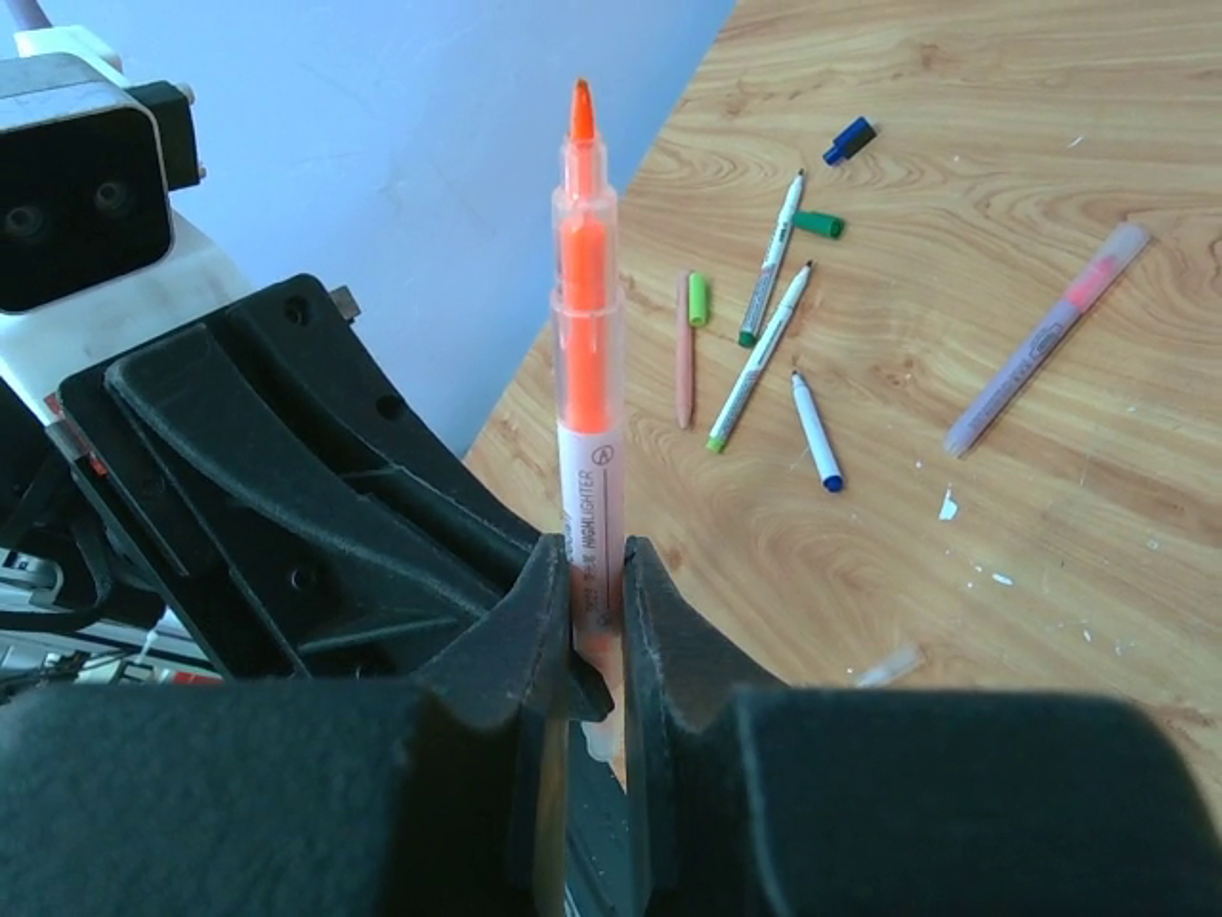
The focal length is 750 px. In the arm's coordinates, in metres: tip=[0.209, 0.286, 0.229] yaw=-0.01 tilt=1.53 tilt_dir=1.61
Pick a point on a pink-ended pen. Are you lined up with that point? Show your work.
Pink-ended pen: pixel (1127, 239)
Spot straight below the gripper: (1032, 756)
Offset right in the image ≈ 0.108 m
Offset up in the image ≈ 0.184 m
Image right, in the arm's axes = (cos(yaw), sin(yaw)) = (cos(-0.01), sin(-0.01)) = (1.000, -0.010)
Image up, in the arm's axes = (-sin(yaw), cos(yaw)) = (0.010, 1.000)
Move = offset right * image right + offset up * image up = 0.108 * (1.000, -0.010) + 0.184 * (0.010, 1.000) = (0.110, 0.183) m
New position = tip + move = (0.209, 0.286) + (0.110, 0.183) = (0.319, 0.469) m
Distance to move = sqrt(0.110^2 + 0.183^2) = 0.214 m
Lined up (within 0.02 m)? 0.214 >= 0.02, so no
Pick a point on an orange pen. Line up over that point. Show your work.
Orange pen: pixel (587, 297)
Spot straight below the gripper: (1032, 756)
Offset right in the image ≈ 0.053 m (measured parallel to the ground, though from here the point appears left of the landing spot)
Offset up in the image ≈ -0.001 m
Image right, in the arm's axes = (cos(yaw), sin(yaw)) = (cos(-0.01), sin(-0.01)) = (1.000, -0.010)
Image up, in the arm's axes = (-sin(yaw), cos(yaw)) = (0.010, 1.000)
Move = offset right * image right + offset up * image up = 0.053 * (1.000, -0.010) + (-0.001) * (0.010, 1.000) = (0.053, -0.002) m
New position = tip + move = (0.209, 0.286) + (0.053, -0.002) = (0.262, 0.284) m
Distance to move = sqrt(0.053^2 + (-0.002)^2) = 0.053 m
Already lined up (within 0.02 m)? 0.053 >= 0.02, so no
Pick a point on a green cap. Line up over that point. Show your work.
Green cap: pixel (821, 224)
Spot straight below the gripper: (1032, 756)
Offset right in the image ≈ -0.016 m
Offset up in the image ≈ 0.320 m
Image right, in the arm's axes = (cos(yaw), sin(yaw)) = (cos(-0.01), sin(-0.01)) = (1.000, -0.010)
Image up, in the arm's axes = (-sin(yaw), cos(yaw)) = (0.010, 1.000)
Move = offset right * image right + offset up * image up = -0.016 * (1.000, -0.010) + 0.320 * (0.010, 1.000) = (-0.013, 0.320) m
New position = tip + move = (0.209, 0.286) + (-0.013, 0.320) = (0.196, 0.606) m
Distance to move = sqrt((-0.013)^2 + 0.320^2) = 0.320 m
Already lined up (within 0.02 m)? 0.320 >= 0.02, so no
